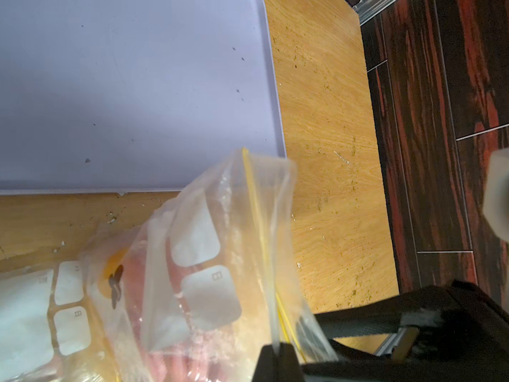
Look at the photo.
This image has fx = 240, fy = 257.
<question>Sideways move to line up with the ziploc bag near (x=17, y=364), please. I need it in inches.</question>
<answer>left by 5.7 in</answer>
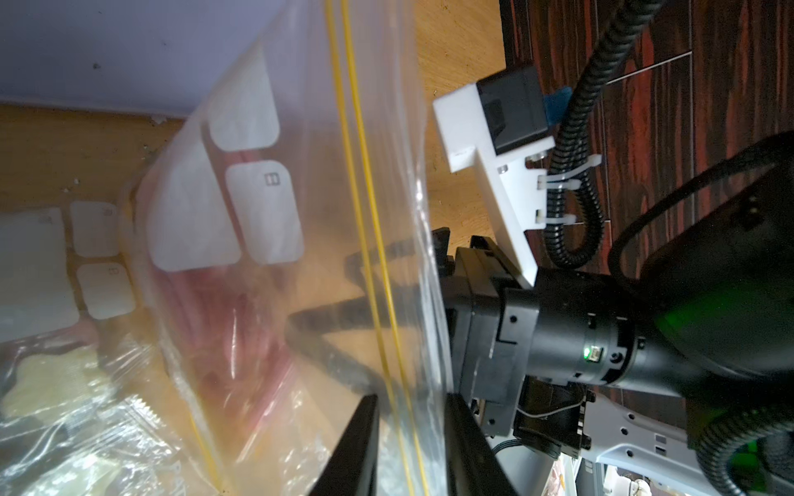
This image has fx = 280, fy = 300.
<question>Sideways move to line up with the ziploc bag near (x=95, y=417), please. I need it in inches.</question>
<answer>left by 6.1 in</answer>
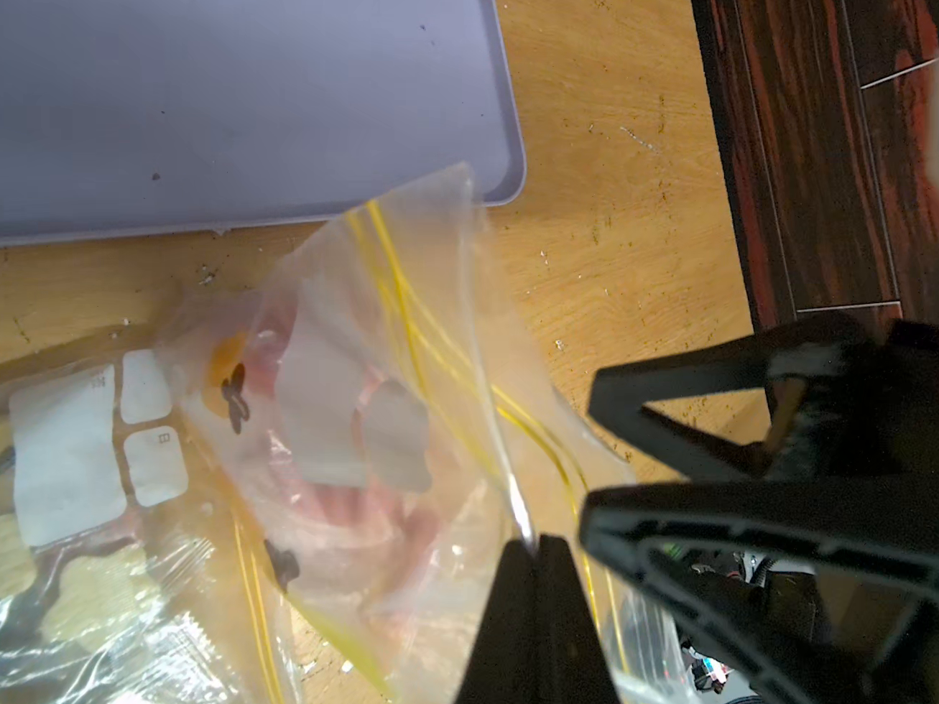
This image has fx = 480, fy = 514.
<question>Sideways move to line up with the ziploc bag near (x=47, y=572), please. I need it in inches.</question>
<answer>left by 6.3 in</answer>
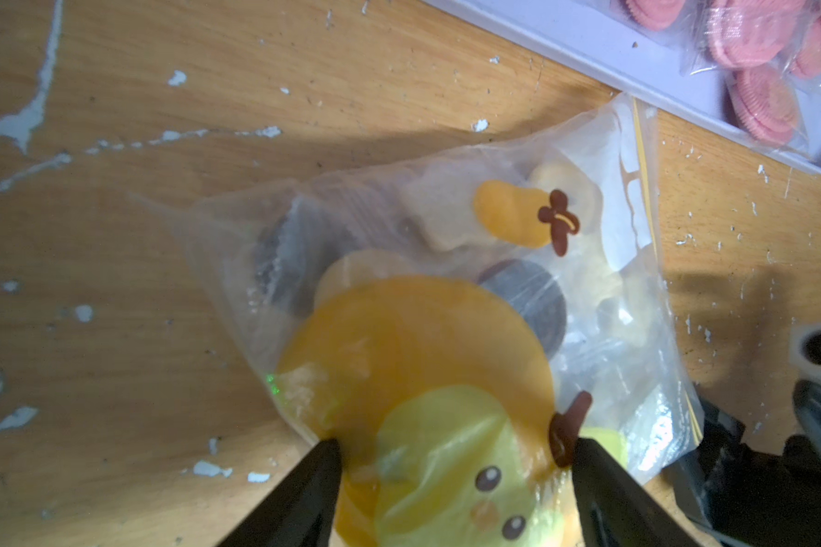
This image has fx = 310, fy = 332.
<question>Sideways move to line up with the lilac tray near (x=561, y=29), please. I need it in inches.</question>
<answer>right by 1.9 in</answer>
